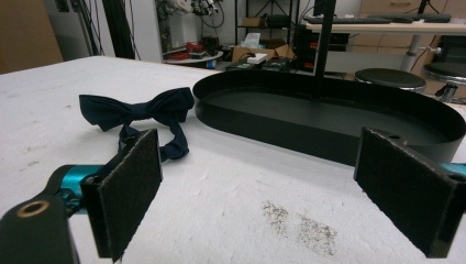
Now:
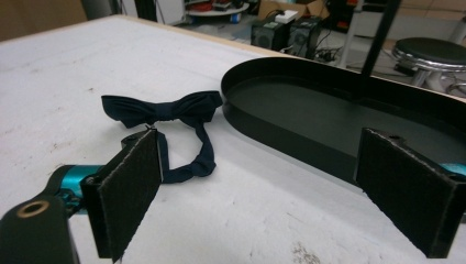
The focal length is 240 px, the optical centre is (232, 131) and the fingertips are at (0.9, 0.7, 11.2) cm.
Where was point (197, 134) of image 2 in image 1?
[171, 130]
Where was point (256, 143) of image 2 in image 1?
[227, 134]
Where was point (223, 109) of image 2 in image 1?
[195, 111]
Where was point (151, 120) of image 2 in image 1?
[127, 119]
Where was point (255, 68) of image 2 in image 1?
[225, 80]
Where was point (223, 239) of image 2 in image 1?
[196, 204]
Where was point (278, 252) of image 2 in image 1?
[249, 210]
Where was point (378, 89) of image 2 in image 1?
[333, 88]
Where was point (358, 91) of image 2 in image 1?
[316, 91]
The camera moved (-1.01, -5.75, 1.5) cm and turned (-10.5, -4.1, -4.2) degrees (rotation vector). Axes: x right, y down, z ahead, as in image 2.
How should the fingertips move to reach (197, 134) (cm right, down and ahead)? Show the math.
Same point in image 1: (171, 130)
Lens distortion: small
With the camera's turn undone = (171, 130) rotated by (10.5, 4.1, 4.2) degrees = (190, 82)
Parallax in y = 82 - 134 = -52 px
Pixels from centre = 82 - 131 = -49 px
Depth = (focal length * move down - pixels from centre * move ahead) / parallax = (240 * (-5.75) - (-49) * 1.5) / (-52) = (-1380 - (-73.5)) / (-52) = -1306.5 / (-52) = 25.1 cm
Right of the camera = (x - centre x) * depth / focal length = (197 - 232) * 25.1 / 240 = -3.7 cm
Down from the camera = (y - centre y) * depth / focal length = (134 - 131) * 25.1 / 240 = 0.3 cm
From the fingertips = (right, down, depth) - fingertips = (-3.7, 0.3, 25.1) - (0.9, 0.7, 11.2) = (-4.6, -0.4, 13.9) cm
If I closed now, would that point be between the fingertips? no
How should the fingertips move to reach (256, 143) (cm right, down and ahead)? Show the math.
Same point in image 1: (227, 134)
Lens distortion: small
With the camera's turn undone = (227, 134) rotated by (10.5, 4.1, 4.2) degrees = (246, 90)
Parallax in y = 90 - 143 = -53 px
Pixels from centre = 90 - 131 = -41 px
Depth = (focal length * move down - pixels from centre * move ahead) / parallax = (240 * (-5.75) - (-41) * 1.5) / (-53) = (-1380 - (-61.5)) / (-53) = -1318.5 / (-53) = 24.9 cm
Right of the camera = (x - centre x) * depth / focal length = (256 - 232) * 24.9 / 240 = 2.5 cm
Down from the camera = (y - centre y) * depth / focal length = (143 - 131) * 24.9 / 240 = 1.2 cm
From the fingertips = (right, down, depth) - fingertips = (2.5, 1.2, 24.9) - (0.9, 0.7, 11.2) = (1.6, 0.5, 13.7) cm
If I closed now, would that point be between the fingertips? no
